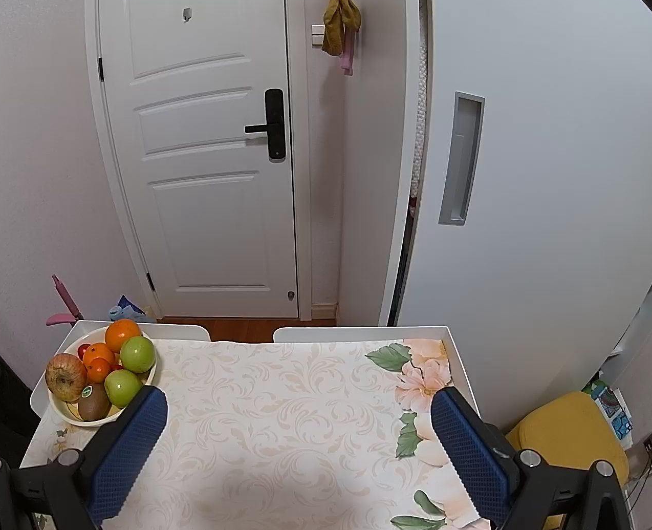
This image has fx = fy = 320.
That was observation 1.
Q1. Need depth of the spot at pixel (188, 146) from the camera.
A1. From the lens, the spot at pixel (188, 146) is about 1077 millimetres away.

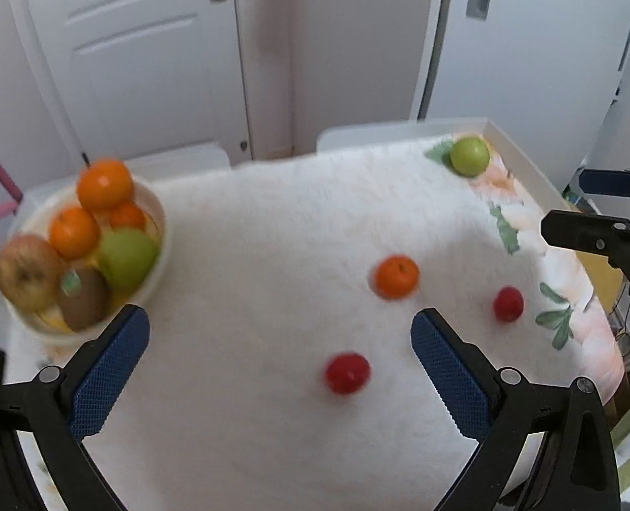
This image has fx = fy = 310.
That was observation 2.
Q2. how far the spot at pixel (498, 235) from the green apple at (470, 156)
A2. The direct distance between the spot at pixel (498, 235) and the green apple at (470, 156) works out to 99 millimetres.

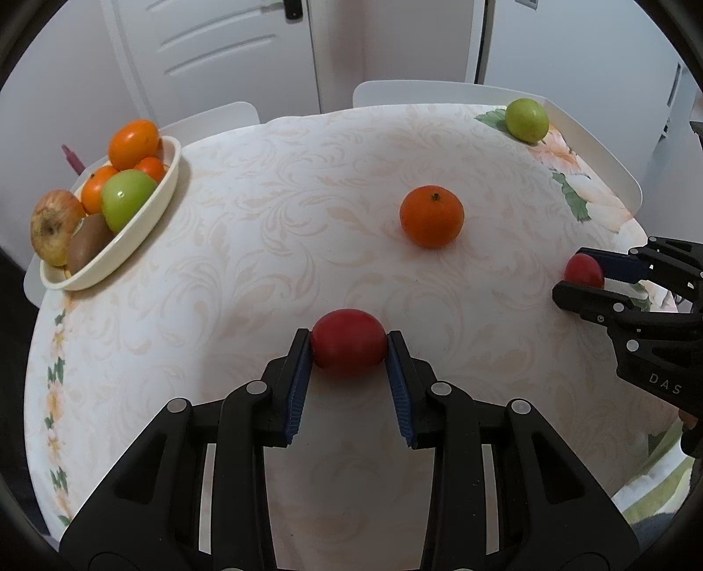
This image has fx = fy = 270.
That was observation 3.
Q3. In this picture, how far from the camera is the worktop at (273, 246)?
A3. Seen from the camera, the worktop at (273, 246) lies at a depth of 160 millimetres.

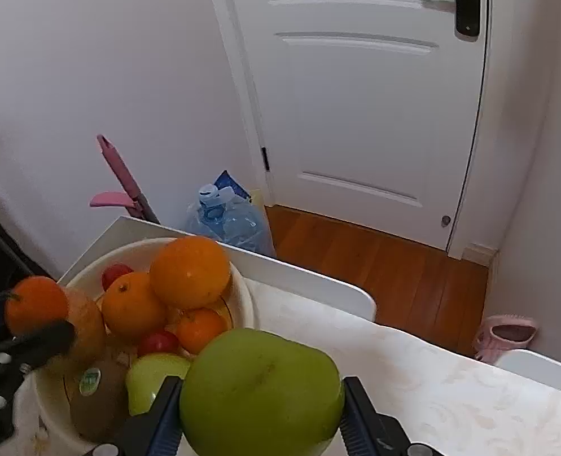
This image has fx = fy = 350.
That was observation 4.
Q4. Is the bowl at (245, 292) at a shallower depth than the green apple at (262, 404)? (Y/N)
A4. N.

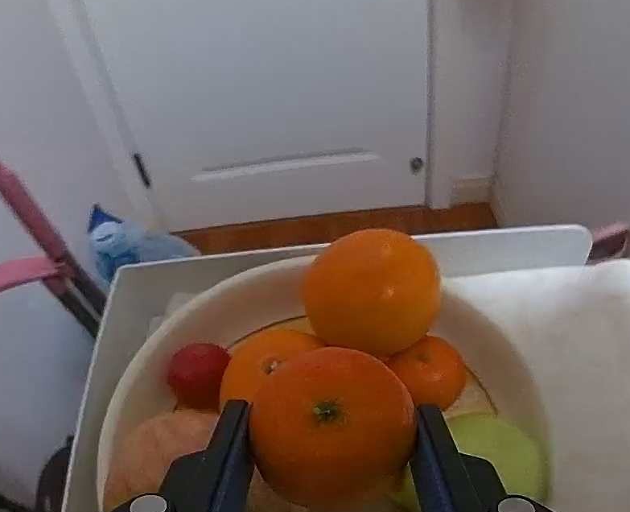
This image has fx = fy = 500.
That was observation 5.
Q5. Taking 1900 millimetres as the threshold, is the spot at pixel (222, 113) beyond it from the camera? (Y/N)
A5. N.

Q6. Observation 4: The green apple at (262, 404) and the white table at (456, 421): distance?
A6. The white table at (456, 421) lies at a distance from the green apple at (262, 404) of about 182 millimetres.

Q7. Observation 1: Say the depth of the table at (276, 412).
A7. From the lens, the table at (276, 412) is about 363 millimetres away.

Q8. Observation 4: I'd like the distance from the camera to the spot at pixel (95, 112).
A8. The range from the camera to the spot at pixel (95, 112) is 713 millimetres.

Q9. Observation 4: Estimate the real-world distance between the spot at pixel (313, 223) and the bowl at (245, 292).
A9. The spot at pixel (313, 223) and the bowl at (245, 292) are 1179 millimetres apart.

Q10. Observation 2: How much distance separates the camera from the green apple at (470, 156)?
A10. The image puts the green apple at (470, 156) at a depth of 326 millimetres.

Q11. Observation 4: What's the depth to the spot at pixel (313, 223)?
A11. Relative to the camera, the spot at pixel (313, 223) sits at a depth of 1415 millimetres.

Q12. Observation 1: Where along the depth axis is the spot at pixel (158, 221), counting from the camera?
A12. The depth of the spot at pixel (158, 221) is 1235 millimetres.

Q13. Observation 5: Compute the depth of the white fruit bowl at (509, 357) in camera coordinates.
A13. The camera is separated from the white fruit bowl at (509, 357) by 205 millimetres.

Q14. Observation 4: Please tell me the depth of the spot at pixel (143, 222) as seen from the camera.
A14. The image puts the spot at pixel (143, 222) at a depth of 325 millimetres.

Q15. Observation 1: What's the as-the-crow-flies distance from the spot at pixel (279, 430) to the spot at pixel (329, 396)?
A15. The distance of the spot at pixel (279, 430) from the spot at pixel (329, 396) is about 82 millimetres.

